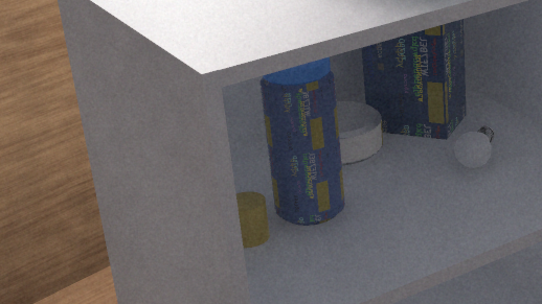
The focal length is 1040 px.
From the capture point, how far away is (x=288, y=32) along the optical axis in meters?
0.71

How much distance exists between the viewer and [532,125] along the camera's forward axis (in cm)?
103.2

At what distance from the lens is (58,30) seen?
1346mm

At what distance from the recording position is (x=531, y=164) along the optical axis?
37.65 inches

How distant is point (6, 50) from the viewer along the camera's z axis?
1307 millimetres

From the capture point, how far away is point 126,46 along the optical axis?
2.561 feet

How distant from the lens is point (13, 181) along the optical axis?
1361 millimetres

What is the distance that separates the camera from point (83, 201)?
1441 mm

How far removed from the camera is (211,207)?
71.1cm
